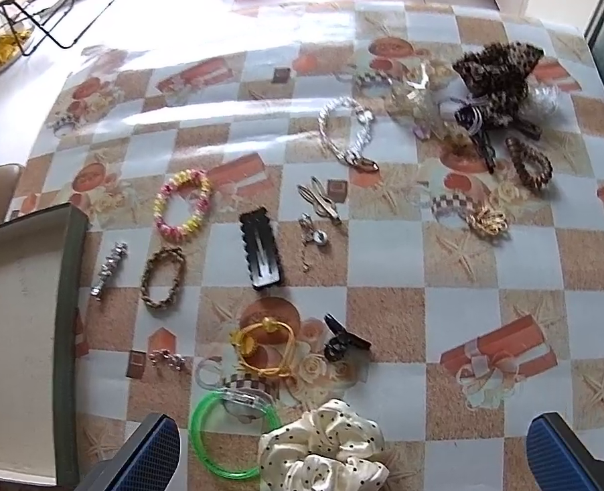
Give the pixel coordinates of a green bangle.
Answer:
(215,445)

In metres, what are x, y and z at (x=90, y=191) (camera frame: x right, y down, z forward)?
(-0.254, -0.071, 0.447)

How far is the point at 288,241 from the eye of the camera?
376 mm

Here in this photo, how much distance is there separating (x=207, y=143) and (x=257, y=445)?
313 millimetres

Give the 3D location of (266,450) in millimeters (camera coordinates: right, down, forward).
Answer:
(-29, 149, 277)

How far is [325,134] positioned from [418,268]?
0.172 metres

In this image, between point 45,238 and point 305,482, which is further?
point 45,238

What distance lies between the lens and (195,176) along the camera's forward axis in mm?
419

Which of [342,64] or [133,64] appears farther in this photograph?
[133,64]

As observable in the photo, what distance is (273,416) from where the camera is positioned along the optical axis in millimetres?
303

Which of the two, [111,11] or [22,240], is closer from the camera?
[22,240]

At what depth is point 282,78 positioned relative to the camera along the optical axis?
46.1 cm

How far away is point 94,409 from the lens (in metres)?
0.340

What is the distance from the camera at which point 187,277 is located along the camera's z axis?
37.7 cm

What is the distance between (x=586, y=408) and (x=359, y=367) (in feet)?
0.675

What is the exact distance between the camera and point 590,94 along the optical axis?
40.1cm

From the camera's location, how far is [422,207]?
0.369 metres

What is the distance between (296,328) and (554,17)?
0.737 meters

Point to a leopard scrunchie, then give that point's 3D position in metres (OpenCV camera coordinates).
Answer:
[496, 75], at (0.198, -0.188, 0.376)
